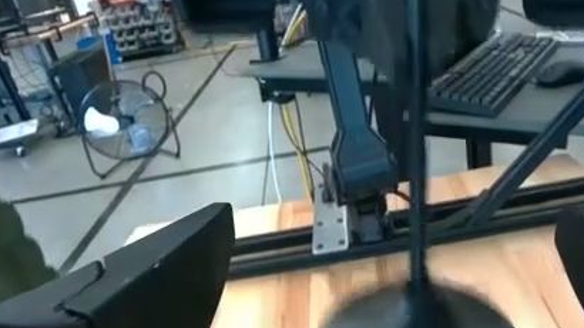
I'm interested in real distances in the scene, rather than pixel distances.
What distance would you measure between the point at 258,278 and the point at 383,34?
55.6 cm

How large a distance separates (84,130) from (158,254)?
11.397ft

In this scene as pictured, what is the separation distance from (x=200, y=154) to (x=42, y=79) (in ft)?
6.841

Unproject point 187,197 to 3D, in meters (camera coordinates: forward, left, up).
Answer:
(2.812, 0.597, -0.191)

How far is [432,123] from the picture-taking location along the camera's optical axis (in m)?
0.851

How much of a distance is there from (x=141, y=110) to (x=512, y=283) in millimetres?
3322

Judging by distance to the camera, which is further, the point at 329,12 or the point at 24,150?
the point at 24,150

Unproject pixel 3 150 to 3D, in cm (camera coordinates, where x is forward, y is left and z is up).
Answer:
(424.9, 241.6, 12.4)

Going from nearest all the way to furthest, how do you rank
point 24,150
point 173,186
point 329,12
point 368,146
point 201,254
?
1. point 201,254
2. point 329,12
3. point 368,146
4. point 173,186
5. point 24,150

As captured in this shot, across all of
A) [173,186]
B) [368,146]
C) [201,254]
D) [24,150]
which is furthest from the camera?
[24,150]

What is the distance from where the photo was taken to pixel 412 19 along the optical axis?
132 millimetres

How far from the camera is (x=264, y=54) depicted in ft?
3.751

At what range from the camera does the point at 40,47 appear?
425.4 cm

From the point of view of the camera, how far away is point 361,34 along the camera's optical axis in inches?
6.23

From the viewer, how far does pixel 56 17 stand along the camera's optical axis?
4803mm

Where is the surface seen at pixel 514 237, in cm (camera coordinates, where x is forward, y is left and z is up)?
(59.5, -30.2, -10.0)

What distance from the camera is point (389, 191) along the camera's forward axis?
0.591m

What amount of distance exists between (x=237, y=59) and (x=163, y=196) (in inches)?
107.28

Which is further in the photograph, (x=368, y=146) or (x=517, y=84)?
(x=517, y=84)

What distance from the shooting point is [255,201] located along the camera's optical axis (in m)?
2.583

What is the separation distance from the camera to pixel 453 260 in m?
0.589

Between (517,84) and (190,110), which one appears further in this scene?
(190,110)

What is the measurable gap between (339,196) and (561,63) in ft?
2.012
